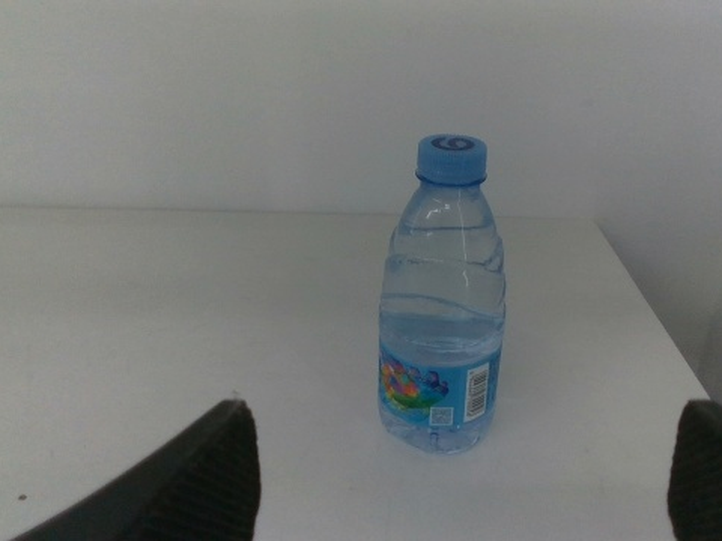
Estimate how much forward motion is left before the fingertips draw even with the bottle. A rough figure will do. Say it as you would aloud. -> Eight inches
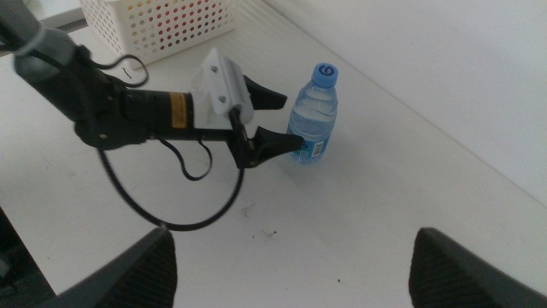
Estimate how much forward motion is left before the fingertips draw even with the bottle. A rough figure will do. Say it as you would aloud. -> Fifteen inches
